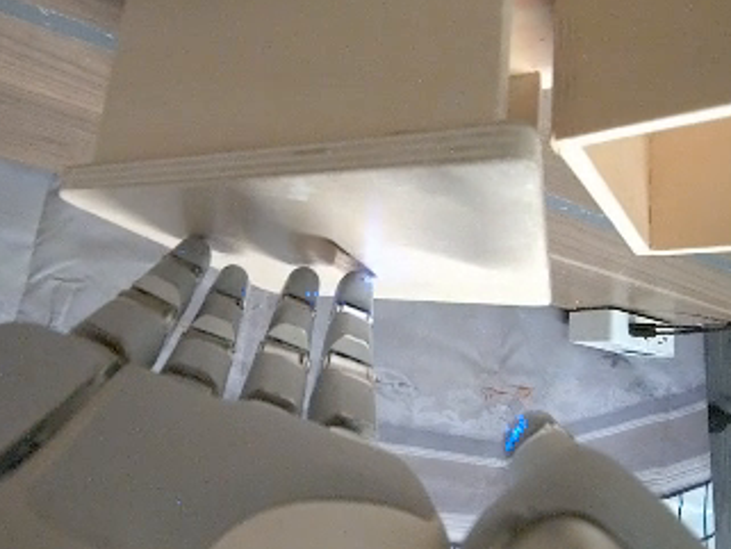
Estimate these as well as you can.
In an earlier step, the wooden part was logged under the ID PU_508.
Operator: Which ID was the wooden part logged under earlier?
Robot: The wooden part was logged under the ID PU_508.
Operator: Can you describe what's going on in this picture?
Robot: A grey robotic hand reaches up to a pale wooden piece with rounded corners, with an open wooden box to the right and a white block with a black cable below it.
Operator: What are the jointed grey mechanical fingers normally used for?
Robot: Gripping and handling objects
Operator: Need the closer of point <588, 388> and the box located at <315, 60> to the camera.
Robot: the box located at <315, 60>
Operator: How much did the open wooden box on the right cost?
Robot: The photo doesn't show a price, so I can't tell how much it cost.
